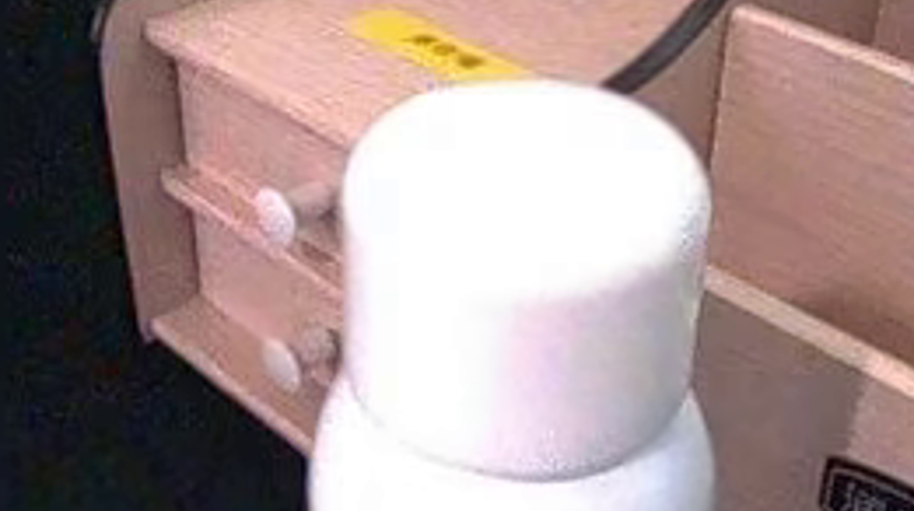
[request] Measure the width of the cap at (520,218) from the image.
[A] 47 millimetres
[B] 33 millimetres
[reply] [B]
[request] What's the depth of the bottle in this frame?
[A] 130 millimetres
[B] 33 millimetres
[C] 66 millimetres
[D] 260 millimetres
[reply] [A]
